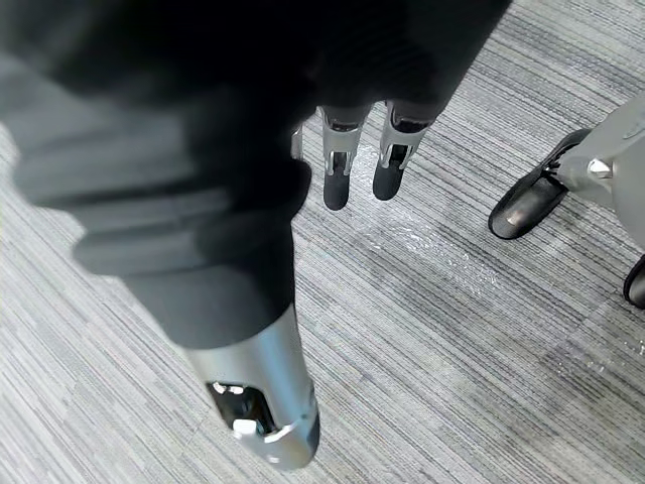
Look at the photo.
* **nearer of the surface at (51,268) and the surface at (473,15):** The surface at (473,15).
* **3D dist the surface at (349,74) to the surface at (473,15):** 25mm.
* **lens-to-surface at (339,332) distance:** 621mm.
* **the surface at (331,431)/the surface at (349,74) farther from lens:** The surface at (331,431).
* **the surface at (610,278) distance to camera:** 494mm.
